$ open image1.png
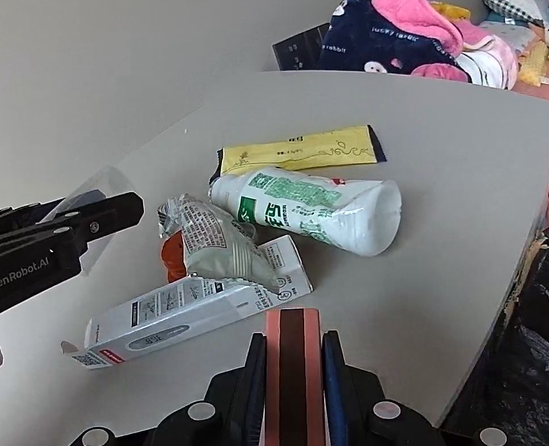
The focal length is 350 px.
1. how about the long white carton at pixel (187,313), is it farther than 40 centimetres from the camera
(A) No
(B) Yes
A
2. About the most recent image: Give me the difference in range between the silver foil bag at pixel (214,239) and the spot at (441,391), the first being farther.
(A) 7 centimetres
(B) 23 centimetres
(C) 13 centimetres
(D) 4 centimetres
D
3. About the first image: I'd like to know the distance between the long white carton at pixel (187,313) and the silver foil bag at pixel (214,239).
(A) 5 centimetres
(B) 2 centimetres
A
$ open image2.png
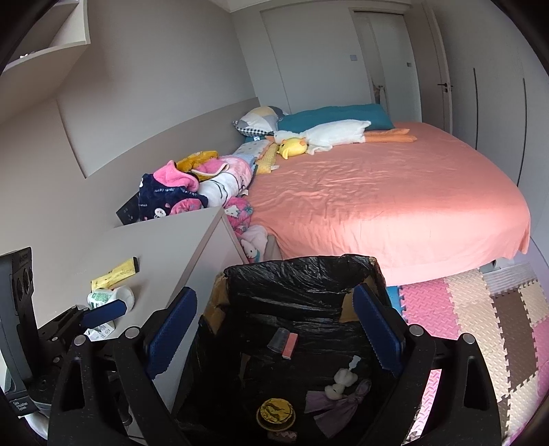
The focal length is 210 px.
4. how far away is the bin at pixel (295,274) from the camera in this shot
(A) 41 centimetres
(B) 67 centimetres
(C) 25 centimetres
A
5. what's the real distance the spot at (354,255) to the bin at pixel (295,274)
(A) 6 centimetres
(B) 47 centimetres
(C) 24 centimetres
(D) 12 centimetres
D
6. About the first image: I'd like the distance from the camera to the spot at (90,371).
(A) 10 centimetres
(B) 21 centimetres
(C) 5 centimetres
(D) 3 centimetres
B
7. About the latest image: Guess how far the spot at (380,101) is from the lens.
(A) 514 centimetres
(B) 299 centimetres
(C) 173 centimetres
B
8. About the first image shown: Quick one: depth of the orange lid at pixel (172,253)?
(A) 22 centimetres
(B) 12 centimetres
A
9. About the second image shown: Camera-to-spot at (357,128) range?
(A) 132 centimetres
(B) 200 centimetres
A
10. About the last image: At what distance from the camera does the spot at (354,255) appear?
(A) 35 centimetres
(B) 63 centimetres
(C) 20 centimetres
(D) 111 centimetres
A
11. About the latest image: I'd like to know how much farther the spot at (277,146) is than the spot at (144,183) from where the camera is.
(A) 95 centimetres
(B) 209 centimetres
A
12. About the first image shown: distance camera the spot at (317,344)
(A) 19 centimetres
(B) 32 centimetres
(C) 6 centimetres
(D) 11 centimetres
D
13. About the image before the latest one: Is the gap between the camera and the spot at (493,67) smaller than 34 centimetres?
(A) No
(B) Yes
A
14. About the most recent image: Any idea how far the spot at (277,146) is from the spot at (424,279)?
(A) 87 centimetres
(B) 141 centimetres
B
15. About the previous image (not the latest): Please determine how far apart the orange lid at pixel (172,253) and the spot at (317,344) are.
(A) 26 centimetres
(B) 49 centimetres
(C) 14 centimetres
C
